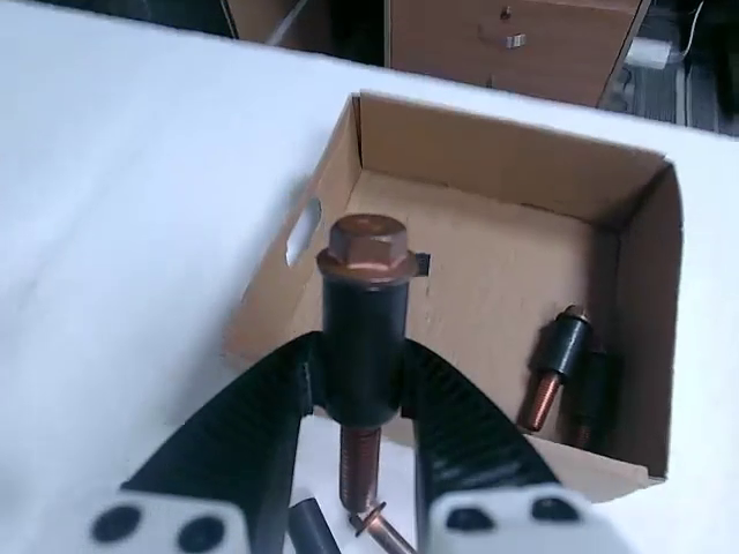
At what distance from the camera does the open brown cardboard box at (508, 144) appear? -> 12.8 inches.
how about the surface at (277, 102), is it farther than 22 inches from the camera -> No.
So is the black sleeve at (558, 360) further from the camera than 5 inches, would you say? -> Yes.
camera to the surface at (268, 142) distance pls -> 16.1 inches.
please estimate depth for the surface at (527, 185) -> 13.6 inches.
Quick one: depth of the surface at (569, 499)? -> 3.2 inches.
how far away is the surface at (482, 486) from the camera in this shot -> 3.3 inches.
Between the black sleeve at (558, 360) and the open brown cardboard box at (508, 144), what's the distance? -> 5.3 inches.
